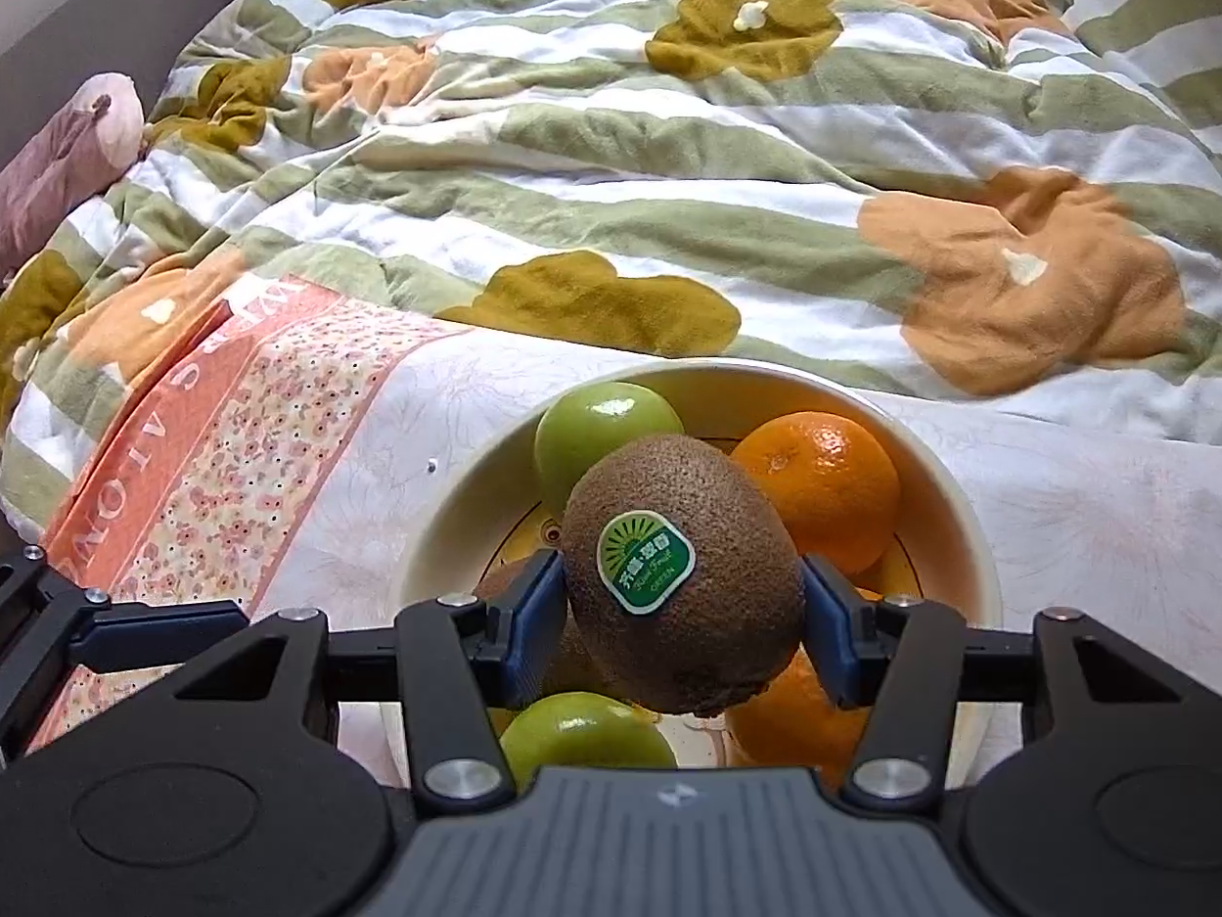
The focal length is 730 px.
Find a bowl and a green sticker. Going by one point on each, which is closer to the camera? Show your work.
Bowl: pixel (967, 534), depth ≈ 21.0 cm
Green sticker: pixel (680, 575), depth ≈ 11.9 cm
Comparison: 11.9 < 21.0
Answer: green sticker
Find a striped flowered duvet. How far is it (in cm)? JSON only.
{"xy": [761, 184], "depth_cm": 63.4}
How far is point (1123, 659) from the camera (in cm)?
7.2
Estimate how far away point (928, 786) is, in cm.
5.5
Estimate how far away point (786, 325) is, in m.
0.549
